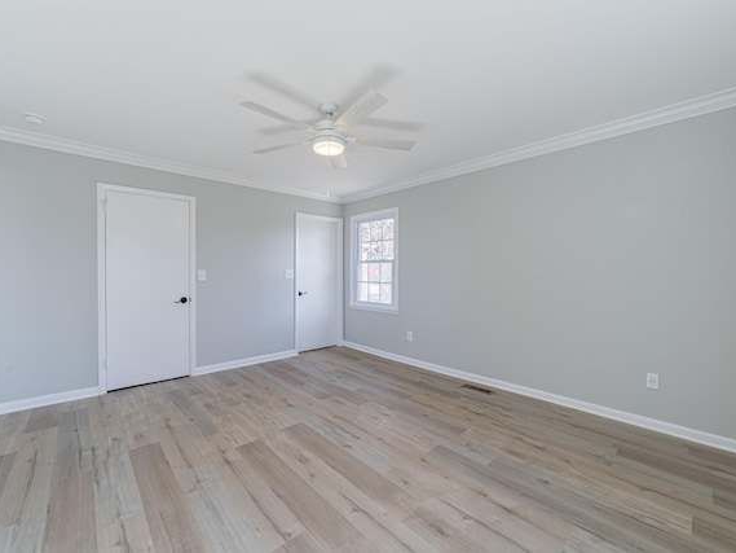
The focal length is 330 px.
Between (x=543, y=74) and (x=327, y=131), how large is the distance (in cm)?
146

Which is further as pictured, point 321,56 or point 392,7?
point 321,56

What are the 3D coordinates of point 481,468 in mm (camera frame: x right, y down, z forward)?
(743, 1252, 2182)

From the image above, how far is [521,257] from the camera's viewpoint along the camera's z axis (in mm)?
3432

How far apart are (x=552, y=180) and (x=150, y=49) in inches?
131

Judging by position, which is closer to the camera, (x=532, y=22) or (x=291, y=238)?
(x=532, y=22)

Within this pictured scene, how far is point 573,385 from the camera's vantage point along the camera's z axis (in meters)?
3.09

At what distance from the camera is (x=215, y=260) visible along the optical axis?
4214mm

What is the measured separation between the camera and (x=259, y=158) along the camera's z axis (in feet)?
12.1

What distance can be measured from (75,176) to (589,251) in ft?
16.3

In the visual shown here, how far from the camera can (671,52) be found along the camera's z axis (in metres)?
1.92

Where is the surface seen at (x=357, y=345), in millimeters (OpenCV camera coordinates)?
(-170, 1104, 5371)

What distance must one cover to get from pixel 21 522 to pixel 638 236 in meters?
4.42

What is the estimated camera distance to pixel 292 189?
4.91 meters

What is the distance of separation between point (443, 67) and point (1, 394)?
4.47m

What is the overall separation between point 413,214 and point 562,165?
6.05 feet

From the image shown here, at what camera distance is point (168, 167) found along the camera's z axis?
12.6 feet

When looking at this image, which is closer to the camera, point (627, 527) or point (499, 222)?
point (627, 527)

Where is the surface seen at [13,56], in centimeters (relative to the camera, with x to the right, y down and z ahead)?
(-209, -129, 195)

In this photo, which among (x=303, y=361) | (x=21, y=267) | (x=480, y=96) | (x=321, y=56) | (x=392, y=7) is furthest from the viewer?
(x=303, y=361)

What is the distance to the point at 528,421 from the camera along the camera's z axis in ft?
9.31

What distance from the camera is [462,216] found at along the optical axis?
395 cm

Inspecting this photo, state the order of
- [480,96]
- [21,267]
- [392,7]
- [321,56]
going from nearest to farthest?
[392,7]
[321,56]
[480,96]
[21,267]
